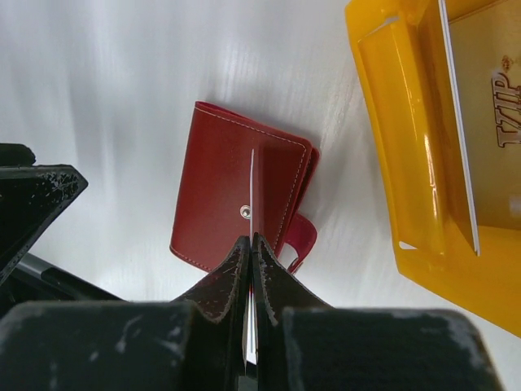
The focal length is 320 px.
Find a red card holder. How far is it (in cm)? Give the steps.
Position in the image: (210, 221)
Endpoints: (181, 182), (299, 203)
Span in the image = sqrt((299 - 181)^2 + (203 - 182)^2) = 120 px
Actual span ≈ 7.6 cm
Distance from the camera = focal length * actual span / span in the image = 320 * 7.6 / 120 = 20.3 cm
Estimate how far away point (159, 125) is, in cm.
21.5
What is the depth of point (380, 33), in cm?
11.5
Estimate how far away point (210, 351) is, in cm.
4.0
